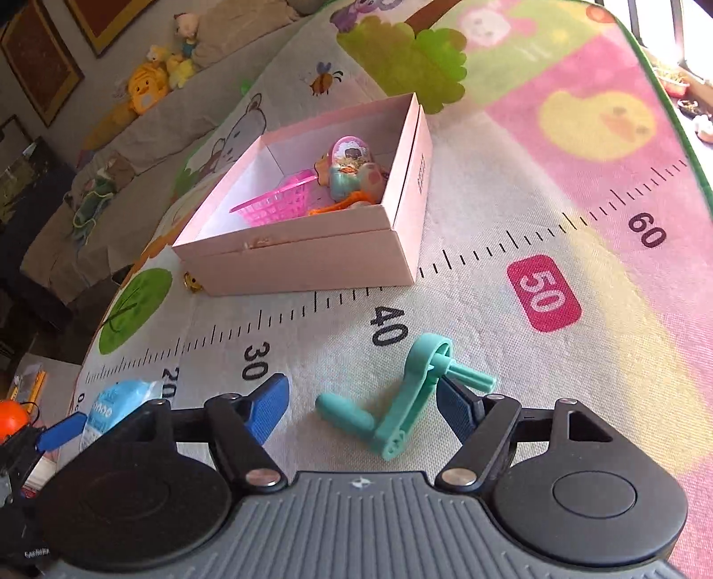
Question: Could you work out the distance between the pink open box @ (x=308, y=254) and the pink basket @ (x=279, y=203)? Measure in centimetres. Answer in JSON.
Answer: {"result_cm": 6.2}

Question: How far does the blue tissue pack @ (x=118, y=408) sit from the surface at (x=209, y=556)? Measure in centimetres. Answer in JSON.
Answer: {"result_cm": 23.5}

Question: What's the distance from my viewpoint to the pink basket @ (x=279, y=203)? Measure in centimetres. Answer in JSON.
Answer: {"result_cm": 25.1}

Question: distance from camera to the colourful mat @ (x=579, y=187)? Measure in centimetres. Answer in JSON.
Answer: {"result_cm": 21.6}

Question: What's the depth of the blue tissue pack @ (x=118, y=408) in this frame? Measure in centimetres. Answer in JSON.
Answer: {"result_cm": 19.7}

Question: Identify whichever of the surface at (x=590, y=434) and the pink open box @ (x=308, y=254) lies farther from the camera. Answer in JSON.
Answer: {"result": "pink open box @ (x=308, y=254)"}

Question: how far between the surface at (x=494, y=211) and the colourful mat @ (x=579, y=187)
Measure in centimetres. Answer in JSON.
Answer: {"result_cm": 7.9}

